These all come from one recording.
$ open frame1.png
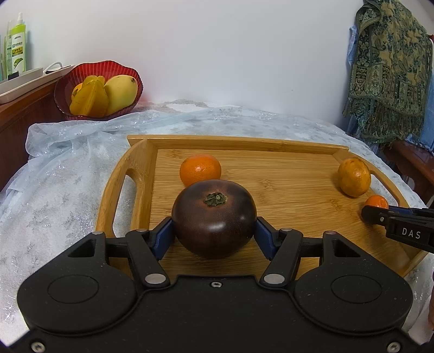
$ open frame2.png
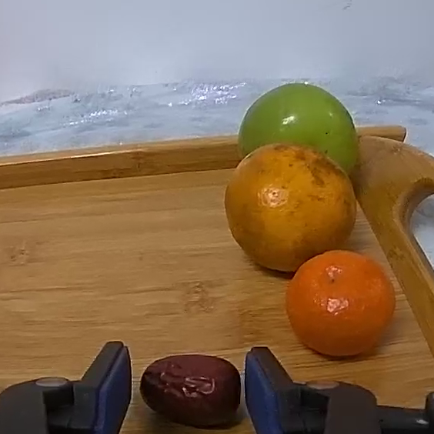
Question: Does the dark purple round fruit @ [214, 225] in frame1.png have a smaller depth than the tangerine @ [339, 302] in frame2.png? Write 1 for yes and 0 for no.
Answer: 1

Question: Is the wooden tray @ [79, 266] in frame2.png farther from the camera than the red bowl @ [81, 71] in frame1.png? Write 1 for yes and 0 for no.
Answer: 0

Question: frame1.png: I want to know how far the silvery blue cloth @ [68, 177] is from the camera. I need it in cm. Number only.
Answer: 21.0

